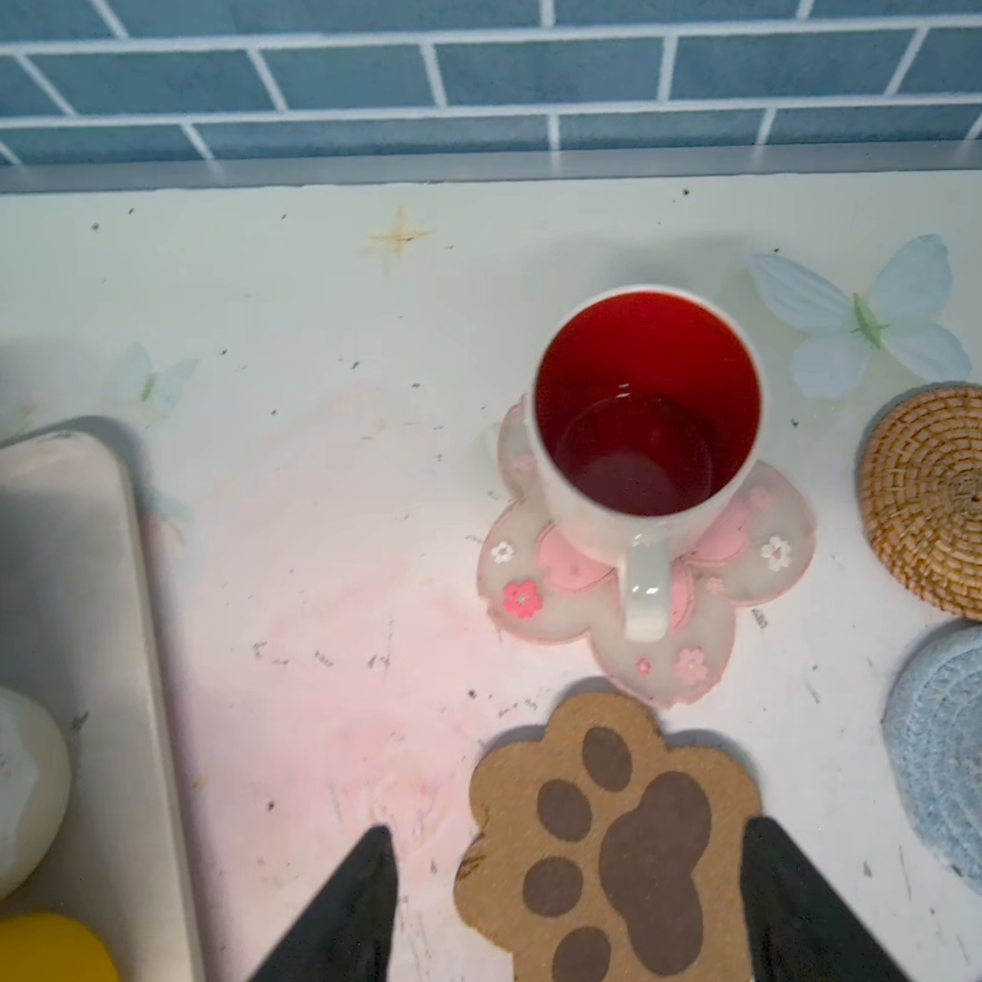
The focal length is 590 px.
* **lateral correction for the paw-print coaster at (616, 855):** right
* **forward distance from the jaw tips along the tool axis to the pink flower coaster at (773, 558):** 0.177 m
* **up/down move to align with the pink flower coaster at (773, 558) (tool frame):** down 0.055 m
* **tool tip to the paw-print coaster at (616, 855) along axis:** 0.097 m
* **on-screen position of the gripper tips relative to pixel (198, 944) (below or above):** above
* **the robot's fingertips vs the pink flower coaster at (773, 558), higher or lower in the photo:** lower
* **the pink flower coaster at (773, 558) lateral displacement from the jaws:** right 0.101 m
